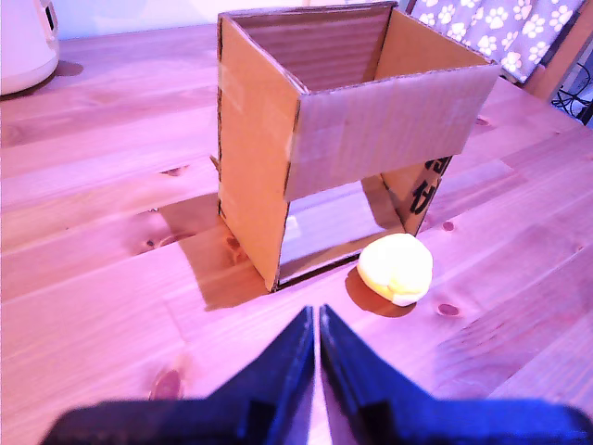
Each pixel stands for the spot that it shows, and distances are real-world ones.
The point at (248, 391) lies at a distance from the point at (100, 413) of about 1.2in.
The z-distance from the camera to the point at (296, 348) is 4.1in.
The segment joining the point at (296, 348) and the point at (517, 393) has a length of 11.1in.
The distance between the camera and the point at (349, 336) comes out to 4.4in.
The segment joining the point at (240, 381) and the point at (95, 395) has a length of 9.3in.
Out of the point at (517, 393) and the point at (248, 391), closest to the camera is the point at (248, 391).
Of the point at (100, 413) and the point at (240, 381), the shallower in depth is the point at (100, 413).
